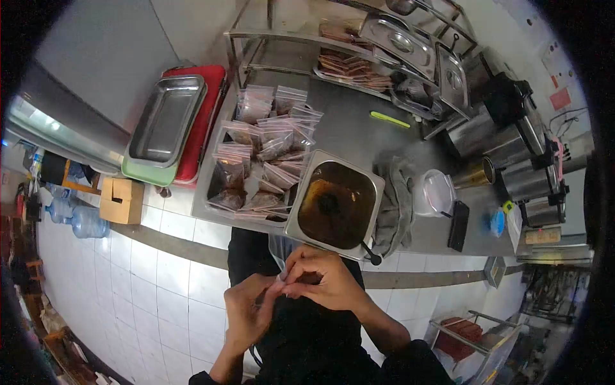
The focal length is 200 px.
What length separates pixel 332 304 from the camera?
0.244 metres

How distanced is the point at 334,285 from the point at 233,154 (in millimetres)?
301

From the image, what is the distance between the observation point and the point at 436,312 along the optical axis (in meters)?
1.106

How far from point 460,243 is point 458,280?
1.172m

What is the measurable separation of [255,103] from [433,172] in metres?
0.481

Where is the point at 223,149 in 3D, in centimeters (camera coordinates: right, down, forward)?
(-15.6, -10.1, 37.0)

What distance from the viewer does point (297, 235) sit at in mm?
342

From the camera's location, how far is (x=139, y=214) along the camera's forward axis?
3.674ft

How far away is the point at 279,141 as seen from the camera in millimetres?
417

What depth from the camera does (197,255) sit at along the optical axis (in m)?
1.153

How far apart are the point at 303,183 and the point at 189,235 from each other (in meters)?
1.125

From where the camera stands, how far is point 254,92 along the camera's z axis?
16.20 inches

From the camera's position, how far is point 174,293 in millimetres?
1117

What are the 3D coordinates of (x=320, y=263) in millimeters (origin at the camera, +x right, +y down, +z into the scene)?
(27, 87, 255)

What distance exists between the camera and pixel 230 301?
232 mm

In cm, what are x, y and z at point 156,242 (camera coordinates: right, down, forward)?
(-105.3, 31.8, 114.1)
